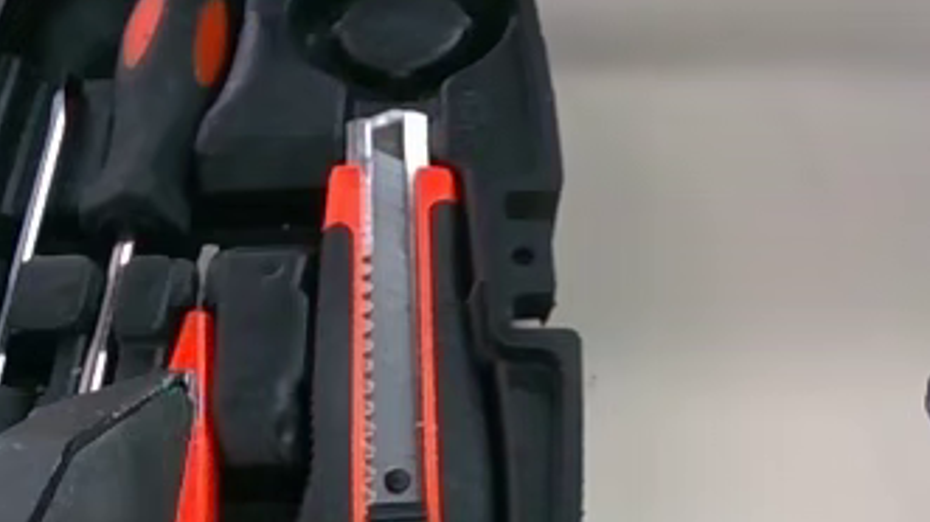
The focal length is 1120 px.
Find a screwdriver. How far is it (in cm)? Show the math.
Position in the image: (175, 35)
Endpoints: (98, 168), (186, 188)
Size in pixels = √((186 - 98)² + (188 - 168)²) = 90 px
True size ≈ 2.2 cm
Distance = focal length · true size / size in pixels = 1120 · 2.2 / 90 = 27.4 cm
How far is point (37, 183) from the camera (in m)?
0.259
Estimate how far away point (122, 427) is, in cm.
8.5
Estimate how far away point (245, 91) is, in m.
0.265
